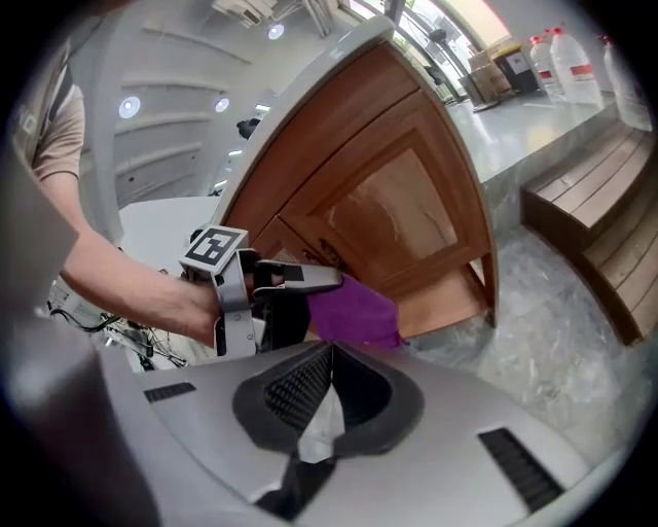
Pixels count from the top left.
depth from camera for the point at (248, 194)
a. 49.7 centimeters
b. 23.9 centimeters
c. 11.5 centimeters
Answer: b
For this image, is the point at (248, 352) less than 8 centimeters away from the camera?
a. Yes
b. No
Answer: b
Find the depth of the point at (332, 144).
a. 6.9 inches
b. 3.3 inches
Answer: a
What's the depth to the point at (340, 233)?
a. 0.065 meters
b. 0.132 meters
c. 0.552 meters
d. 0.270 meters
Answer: d
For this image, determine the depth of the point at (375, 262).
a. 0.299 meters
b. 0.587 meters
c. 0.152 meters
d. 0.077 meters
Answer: a
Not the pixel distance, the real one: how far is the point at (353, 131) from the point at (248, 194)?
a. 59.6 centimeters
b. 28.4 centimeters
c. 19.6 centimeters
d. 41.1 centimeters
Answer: c
